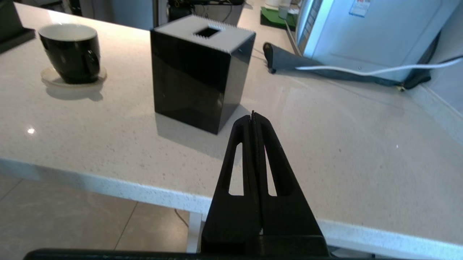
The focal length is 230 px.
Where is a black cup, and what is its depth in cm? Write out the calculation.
Position in the image: (70, 51)
Edges: (67, 23), (72, 83)
Size in the image = sqrt((72 - 67)^2 + (83 - 23)^2) = 60 px
Real size ≈ 11.6 cm
Distance = focal length * real size / size in the image = 230 * 11.6 / 60 = 44.5 cm
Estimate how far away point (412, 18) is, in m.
0.608
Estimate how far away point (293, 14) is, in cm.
111.2
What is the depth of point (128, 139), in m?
0.363
